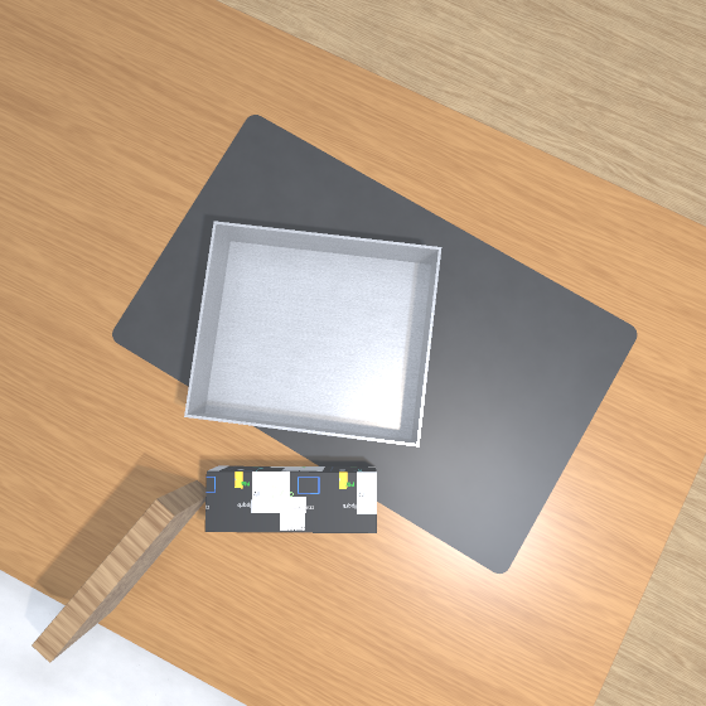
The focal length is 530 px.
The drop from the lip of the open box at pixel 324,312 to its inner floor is 81 millimetres.
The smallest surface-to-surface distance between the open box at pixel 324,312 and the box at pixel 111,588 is 96 millimetres.
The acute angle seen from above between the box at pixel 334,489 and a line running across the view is 0°.
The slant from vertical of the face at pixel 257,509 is 90°.
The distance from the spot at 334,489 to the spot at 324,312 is 265 millimetres.
